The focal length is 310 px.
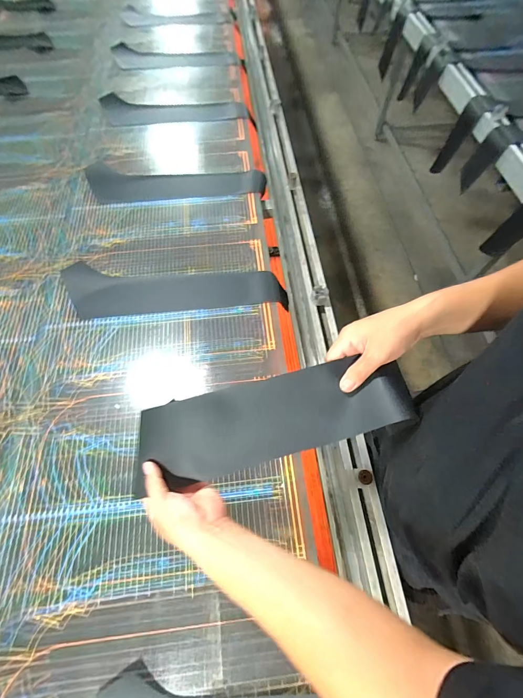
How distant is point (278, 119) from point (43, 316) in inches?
37.62

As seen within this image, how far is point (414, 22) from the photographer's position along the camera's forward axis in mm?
1319

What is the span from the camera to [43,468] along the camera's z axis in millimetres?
571

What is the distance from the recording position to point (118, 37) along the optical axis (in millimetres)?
1326

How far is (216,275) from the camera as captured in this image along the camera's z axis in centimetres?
77.3

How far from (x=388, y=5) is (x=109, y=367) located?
2.163 meters

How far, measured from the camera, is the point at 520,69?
1.198 m

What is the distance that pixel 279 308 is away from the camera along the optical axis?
0.739 m

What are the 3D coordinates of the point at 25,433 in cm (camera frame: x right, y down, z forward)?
(-45.9, 16.5, 59.9)

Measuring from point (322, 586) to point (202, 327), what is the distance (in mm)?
526

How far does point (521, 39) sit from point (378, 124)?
3.056ft

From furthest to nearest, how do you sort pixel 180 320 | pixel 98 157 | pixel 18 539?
1. pixel 98 157
2. pixel 180 320
3. pixel 18 539

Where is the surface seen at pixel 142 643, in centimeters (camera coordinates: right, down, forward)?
(-18.1, 44.6, 46.5)

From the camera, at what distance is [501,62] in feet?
3.950

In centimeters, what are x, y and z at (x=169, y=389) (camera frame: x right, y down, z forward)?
(-19.1, 8.5, 64.1)

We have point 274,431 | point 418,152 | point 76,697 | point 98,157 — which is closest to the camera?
point 274,431

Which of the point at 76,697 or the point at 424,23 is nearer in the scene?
the point at 76,697

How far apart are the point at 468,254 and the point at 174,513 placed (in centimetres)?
194.9

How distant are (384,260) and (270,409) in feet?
5.230

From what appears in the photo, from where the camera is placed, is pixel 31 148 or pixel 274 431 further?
pixel 31 148

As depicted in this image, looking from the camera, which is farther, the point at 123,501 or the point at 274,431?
the point at 123,501

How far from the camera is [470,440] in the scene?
0.289 m

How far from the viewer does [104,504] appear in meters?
0.546
